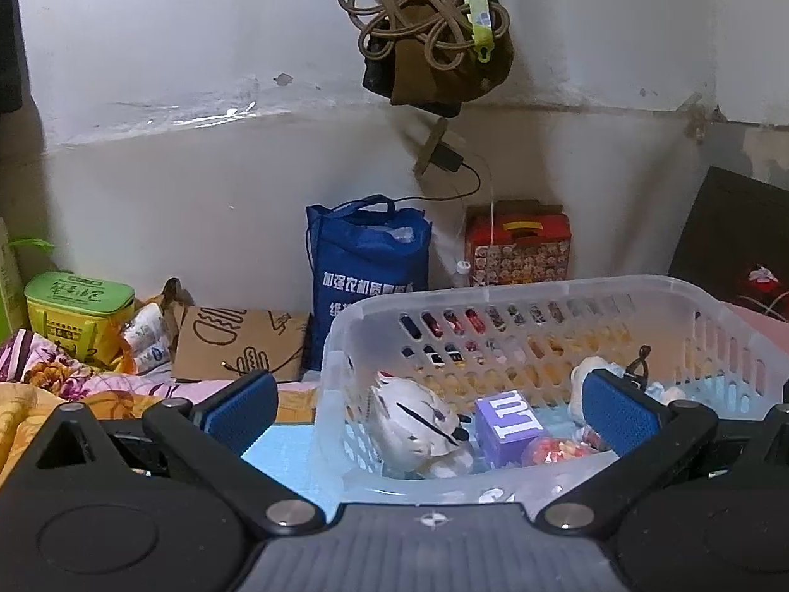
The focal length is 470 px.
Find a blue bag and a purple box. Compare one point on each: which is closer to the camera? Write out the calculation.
Blue bag: pixel (369, 259), depth ≈ 90.4 cm
Purple box: pixel (508, 425), depth ≈ 30.6 cm
Depths: 30.6 < 90.4
Answer: purple box
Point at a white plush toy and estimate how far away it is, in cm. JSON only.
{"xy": [417, 419], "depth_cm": 27.5}
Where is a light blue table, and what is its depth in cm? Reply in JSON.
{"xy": [284, 457], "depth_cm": 33.6}
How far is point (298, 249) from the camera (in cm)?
100.8
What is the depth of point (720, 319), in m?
0.29
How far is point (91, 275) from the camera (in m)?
0.90
